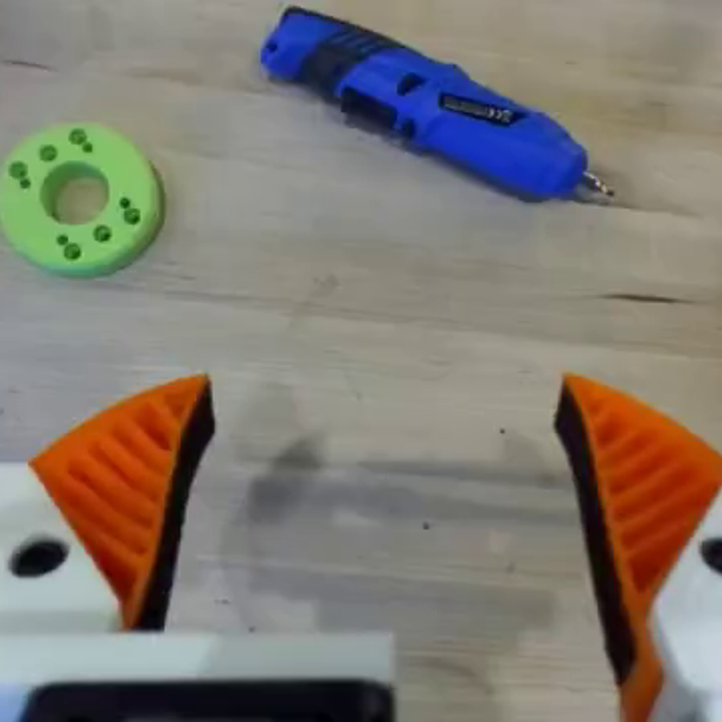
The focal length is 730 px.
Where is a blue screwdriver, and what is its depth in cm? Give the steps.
Pixel: (422, 105)
Endpoints: (269, 33), (610, 189)
Size in pixels = sqrt((610 - 269)^2 + (189 - 33)^2) = 375 px
True size: about 23.7 cm
Depth = focal length * true size / size in pixels = 730 * 23.7 / 375 = 46.1 cm
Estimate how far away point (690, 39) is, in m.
0.509
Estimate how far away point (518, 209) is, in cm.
47.3
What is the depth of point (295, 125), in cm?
46.7
